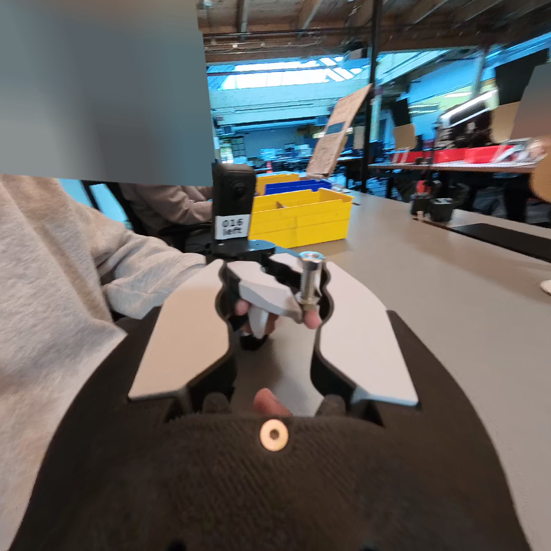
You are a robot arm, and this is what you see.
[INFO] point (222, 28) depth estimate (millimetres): 4574
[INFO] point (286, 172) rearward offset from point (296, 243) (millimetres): 876
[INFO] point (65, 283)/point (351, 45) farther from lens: point (351, 45)
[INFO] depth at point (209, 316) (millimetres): 87
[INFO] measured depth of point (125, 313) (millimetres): 325
